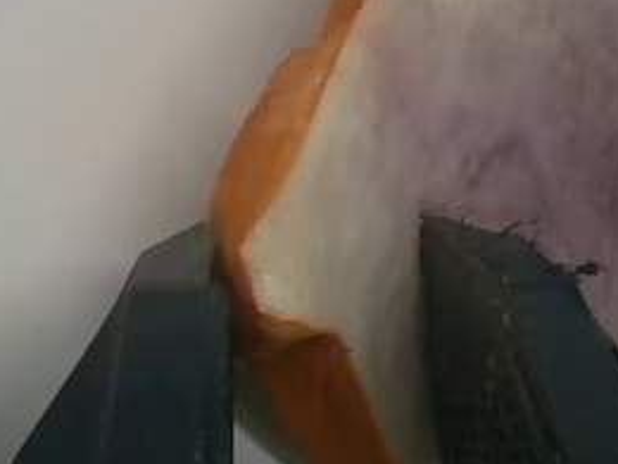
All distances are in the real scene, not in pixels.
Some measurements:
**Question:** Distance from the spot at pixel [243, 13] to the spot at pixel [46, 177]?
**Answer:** 4 cm

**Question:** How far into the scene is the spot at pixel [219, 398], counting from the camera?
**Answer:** 7 cm

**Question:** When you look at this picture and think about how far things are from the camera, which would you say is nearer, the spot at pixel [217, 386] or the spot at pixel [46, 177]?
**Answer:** the spot at pixel [217, 386]

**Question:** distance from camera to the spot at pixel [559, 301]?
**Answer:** 8 cm

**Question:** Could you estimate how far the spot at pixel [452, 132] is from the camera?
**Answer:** 11 cm

